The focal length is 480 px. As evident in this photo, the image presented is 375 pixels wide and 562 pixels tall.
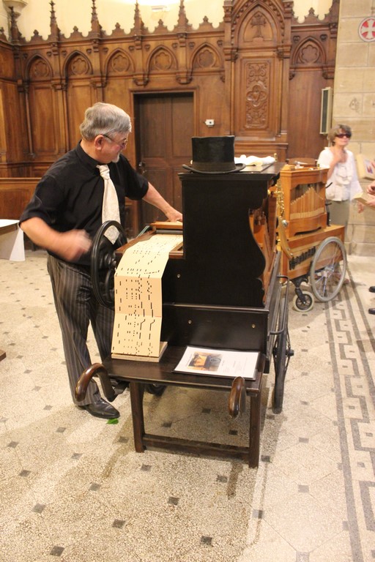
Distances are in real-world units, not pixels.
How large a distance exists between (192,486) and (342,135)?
4.08m

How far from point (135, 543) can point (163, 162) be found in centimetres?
684

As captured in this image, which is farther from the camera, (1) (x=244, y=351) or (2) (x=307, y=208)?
(2) (x=307, y=208)

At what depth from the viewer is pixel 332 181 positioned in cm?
527

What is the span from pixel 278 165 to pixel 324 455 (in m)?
1.52

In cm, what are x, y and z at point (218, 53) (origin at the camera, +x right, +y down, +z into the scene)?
(46, -340, 719)

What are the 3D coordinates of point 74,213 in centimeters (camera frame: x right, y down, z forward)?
(-57, -34, 242)

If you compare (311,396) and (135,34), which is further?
(135,34)

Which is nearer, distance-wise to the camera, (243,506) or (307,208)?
(243,506)

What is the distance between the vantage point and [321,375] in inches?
131

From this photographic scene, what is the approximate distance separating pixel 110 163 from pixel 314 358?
207cm

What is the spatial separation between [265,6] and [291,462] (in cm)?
653

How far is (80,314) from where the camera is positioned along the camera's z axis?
8.64 feet

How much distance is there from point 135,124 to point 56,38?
1.84 metres

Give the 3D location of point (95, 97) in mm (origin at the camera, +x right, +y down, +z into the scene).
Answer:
(-1490, -2975, 7820)

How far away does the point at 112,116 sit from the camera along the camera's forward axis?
7.32ft

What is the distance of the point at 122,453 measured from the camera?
248cm

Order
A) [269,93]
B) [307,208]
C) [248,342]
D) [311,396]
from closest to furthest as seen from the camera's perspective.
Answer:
[248,342] → [311,396] → [307,208] → [269,93]

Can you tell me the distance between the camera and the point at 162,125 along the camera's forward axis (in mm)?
7934

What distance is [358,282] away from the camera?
543cm

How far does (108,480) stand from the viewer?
229 cm

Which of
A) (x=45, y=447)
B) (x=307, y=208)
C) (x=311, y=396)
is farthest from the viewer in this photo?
(x=307, y=208)

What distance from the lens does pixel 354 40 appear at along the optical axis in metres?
6.25
